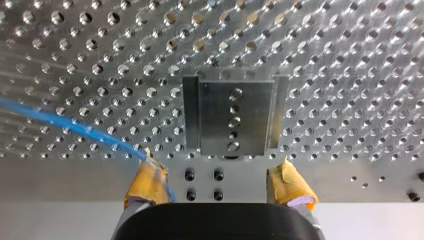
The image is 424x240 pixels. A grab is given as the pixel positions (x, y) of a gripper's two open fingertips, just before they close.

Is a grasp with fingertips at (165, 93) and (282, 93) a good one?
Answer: Yes

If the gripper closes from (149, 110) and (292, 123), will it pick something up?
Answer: Yes

